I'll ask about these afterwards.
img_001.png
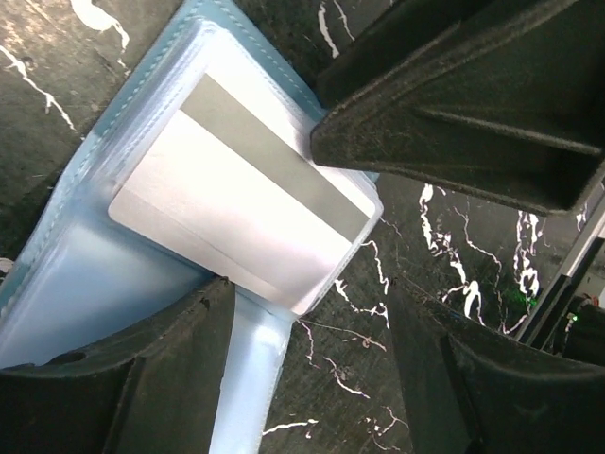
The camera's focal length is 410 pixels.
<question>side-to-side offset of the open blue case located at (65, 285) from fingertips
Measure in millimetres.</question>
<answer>71 millimeters left</answer>
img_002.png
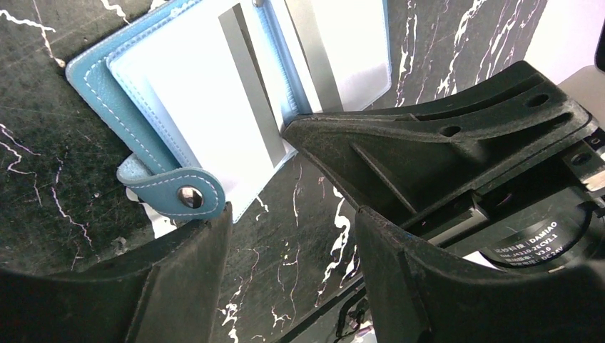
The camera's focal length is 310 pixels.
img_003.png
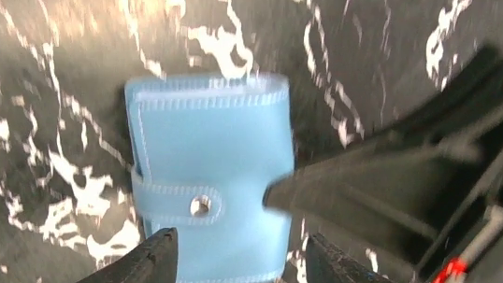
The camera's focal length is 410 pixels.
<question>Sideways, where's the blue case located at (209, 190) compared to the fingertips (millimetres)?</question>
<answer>15 millimeters left</answer>
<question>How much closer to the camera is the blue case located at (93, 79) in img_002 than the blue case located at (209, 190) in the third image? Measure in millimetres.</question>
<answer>91 millimeters</answer>
